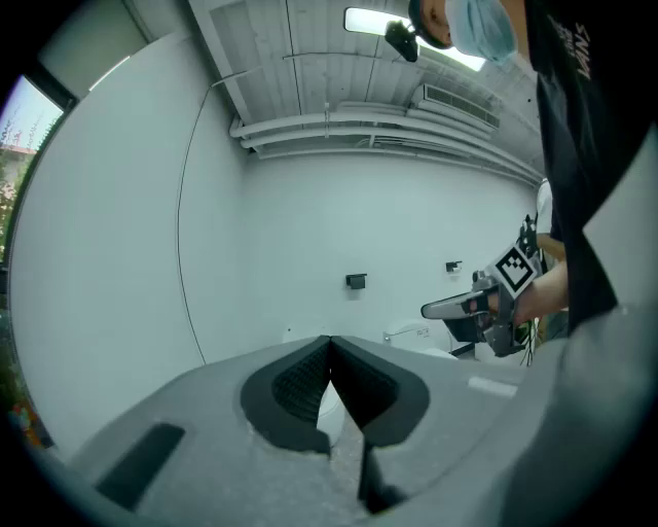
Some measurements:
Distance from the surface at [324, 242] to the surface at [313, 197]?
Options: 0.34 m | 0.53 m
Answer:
0.53 m
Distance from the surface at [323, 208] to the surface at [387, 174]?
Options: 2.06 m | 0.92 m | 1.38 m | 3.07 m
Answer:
0.92 m
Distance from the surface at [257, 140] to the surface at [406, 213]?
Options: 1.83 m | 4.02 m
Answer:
1.83 m
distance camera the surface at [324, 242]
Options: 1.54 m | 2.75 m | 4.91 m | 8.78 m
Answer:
1.54 m
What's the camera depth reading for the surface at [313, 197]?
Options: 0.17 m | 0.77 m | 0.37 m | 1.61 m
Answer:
1.61 m
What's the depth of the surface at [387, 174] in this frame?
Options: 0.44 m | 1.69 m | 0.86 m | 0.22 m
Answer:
1.69 m
